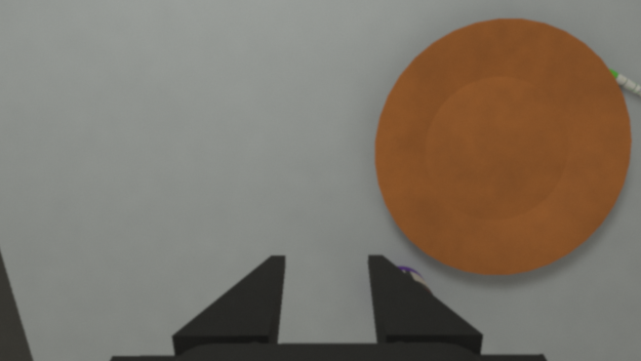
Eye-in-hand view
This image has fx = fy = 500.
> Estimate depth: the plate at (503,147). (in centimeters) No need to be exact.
54
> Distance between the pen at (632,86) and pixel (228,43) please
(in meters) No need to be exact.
0.43
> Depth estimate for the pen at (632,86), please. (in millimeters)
530
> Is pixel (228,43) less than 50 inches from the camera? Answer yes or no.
yes
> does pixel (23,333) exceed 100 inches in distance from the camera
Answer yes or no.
no
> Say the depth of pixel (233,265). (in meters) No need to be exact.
0.57
